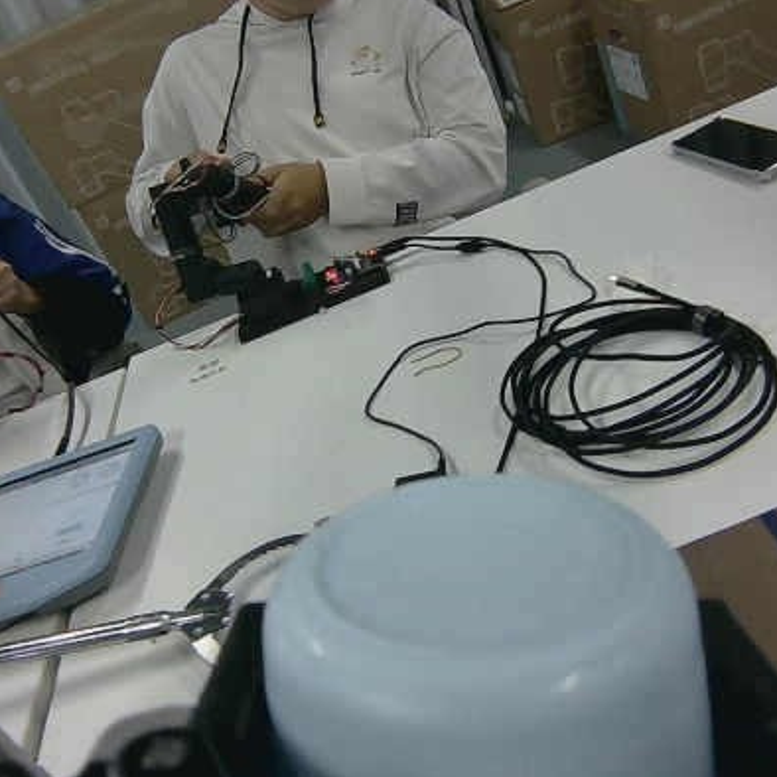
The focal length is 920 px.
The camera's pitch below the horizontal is 33°.
